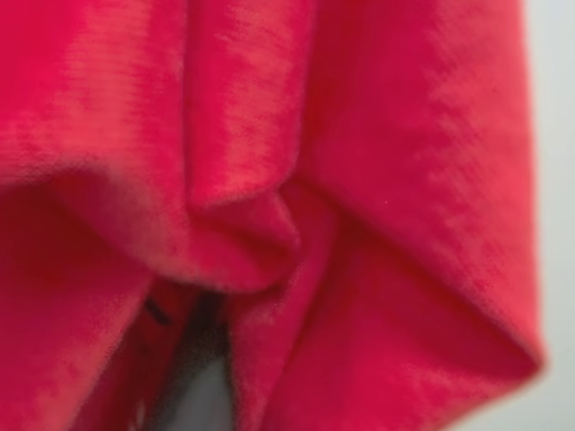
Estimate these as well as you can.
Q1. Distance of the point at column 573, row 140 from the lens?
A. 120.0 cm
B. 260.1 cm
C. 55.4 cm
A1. C. 55.4 cm

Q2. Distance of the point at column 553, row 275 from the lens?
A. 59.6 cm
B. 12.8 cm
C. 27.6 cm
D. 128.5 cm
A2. A. 59.6 cm

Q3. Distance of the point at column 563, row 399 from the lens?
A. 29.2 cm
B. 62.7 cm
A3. B. 62.7 cm

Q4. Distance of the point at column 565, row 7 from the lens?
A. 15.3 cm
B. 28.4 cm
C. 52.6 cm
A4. C. 52.6 cm

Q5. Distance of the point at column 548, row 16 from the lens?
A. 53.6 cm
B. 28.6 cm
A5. A. 53.6 cm

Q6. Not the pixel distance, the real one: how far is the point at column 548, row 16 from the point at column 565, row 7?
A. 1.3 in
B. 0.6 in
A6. B. 0.6 in

